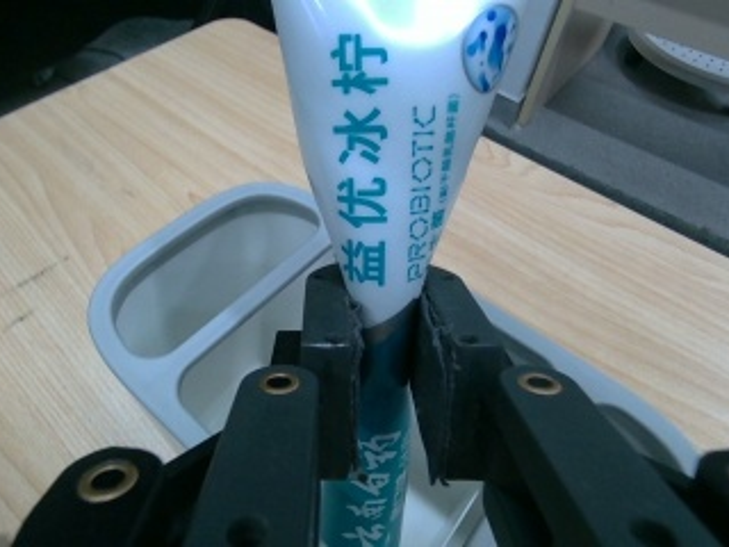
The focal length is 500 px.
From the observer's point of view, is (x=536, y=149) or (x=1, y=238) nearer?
(x=1, y=238)

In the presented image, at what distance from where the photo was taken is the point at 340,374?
7.7cm

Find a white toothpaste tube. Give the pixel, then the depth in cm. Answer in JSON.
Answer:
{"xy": [390, 147], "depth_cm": 7.1}

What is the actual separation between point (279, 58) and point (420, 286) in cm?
37.8

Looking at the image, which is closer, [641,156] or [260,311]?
[260,311]

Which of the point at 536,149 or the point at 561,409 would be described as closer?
the point at 561,409

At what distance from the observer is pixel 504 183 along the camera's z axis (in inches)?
13.31

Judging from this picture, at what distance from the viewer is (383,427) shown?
0.094 meters

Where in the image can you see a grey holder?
[140,343]

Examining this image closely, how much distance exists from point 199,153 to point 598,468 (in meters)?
0.325

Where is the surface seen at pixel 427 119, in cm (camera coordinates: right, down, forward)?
(0.9, -2.1, 6.9)

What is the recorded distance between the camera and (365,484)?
0.097 metres

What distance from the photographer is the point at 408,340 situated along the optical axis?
9.3 cm

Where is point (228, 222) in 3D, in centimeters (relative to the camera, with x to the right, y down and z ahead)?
(-4.4, -1.6, 15.7)

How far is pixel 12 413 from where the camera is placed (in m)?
0.216

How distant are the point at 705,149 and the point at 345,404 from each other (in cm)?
161.6

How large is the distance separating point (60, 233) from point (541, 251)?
0.285 m

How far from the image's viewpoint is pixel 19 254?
0.268 meters

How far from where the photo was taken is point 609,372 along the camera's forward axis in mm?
258
